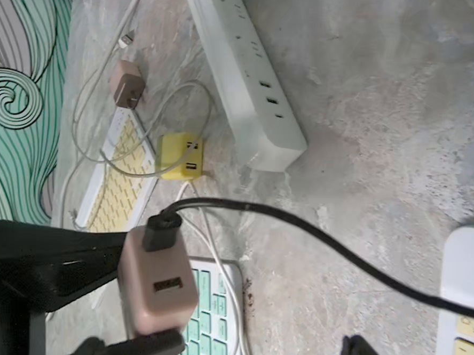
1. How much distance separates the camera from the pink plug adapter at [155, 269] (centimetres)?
16.8 cm
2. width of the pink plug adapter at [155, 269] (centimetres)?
3.4 cm
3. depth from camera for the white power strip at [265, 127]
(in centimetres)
22.5 cm
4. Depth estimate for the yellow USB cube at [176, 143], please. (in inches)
12.9 in
